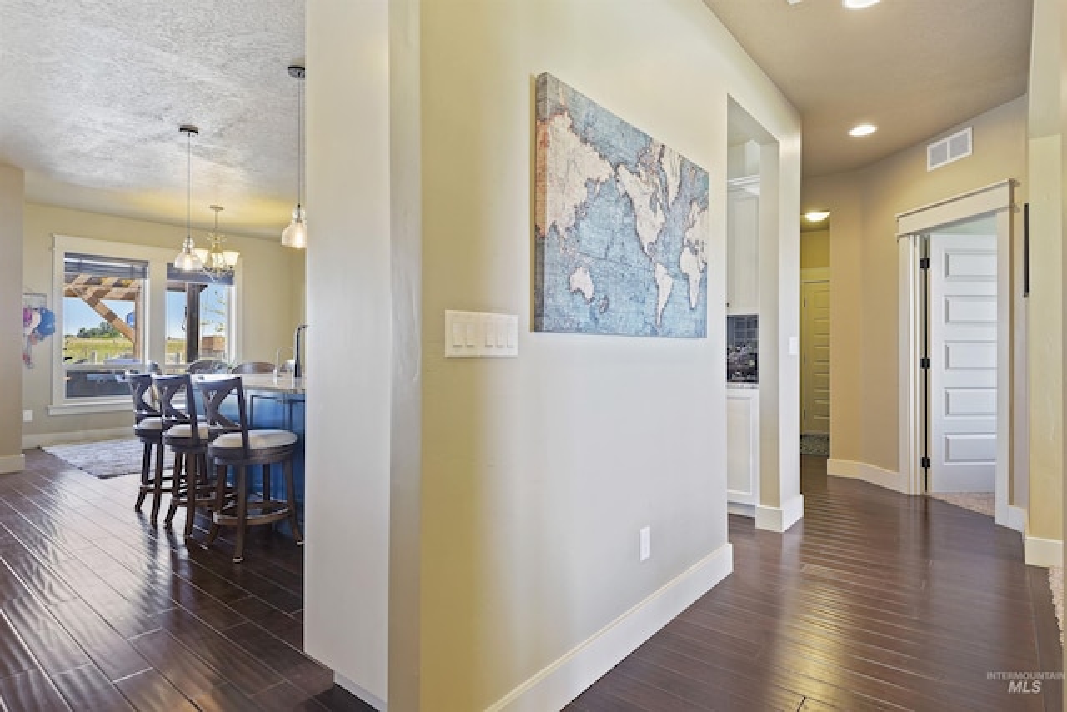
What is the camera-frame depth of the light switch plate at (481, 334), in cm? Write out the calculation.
Edge pixels: (444, 332), (519, 332)
Physical size across the line of sight ≈ 20.5 cm
Size in the image = 519 − 444 = 75 px
Focal length ≈ 560 px
Depth = focal length × physical size / size in the image = 560 × 20.5 / 75 = 153.1 cm
